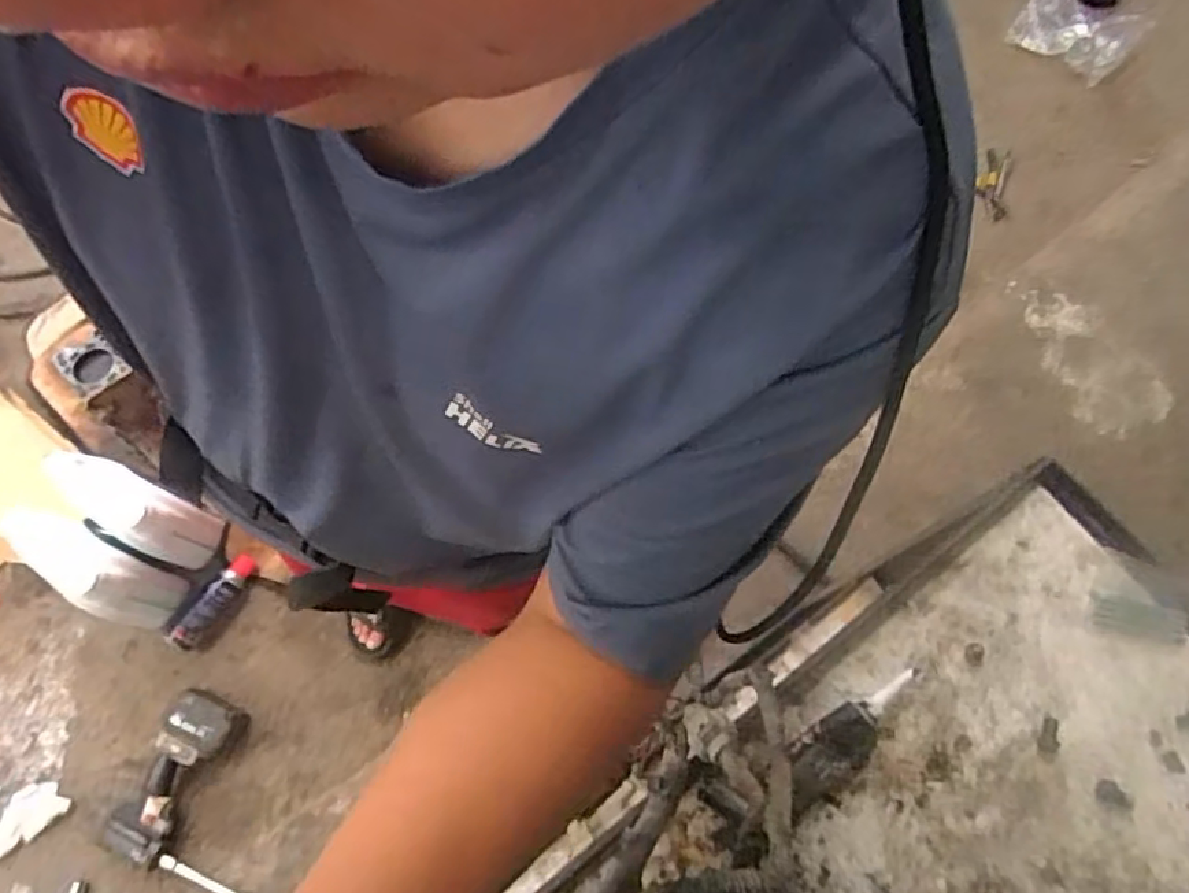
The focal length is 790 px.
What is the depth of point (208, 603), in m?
1.44
